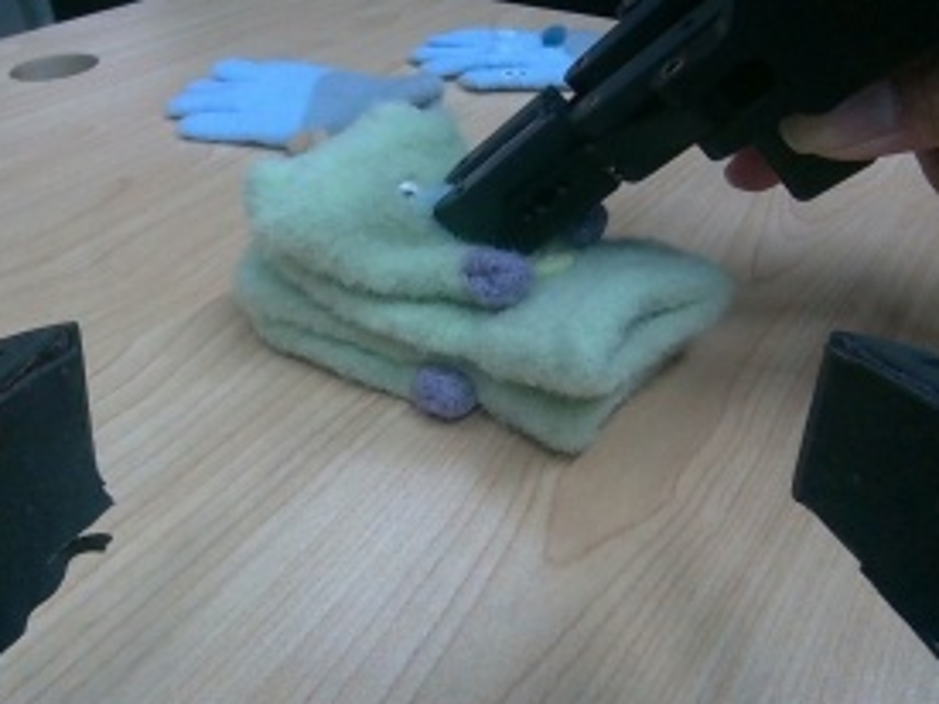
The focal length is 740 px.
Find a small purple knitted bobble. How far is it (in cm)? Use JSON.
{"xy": [493, 271], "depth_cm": 16.6}
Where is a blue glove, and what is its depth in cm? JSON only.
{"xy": [278, 104], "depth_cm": 32.9}
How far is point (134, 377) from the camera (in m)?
0.199
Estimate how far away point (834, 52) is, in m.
0.130
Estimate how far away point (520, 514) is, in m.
0.158
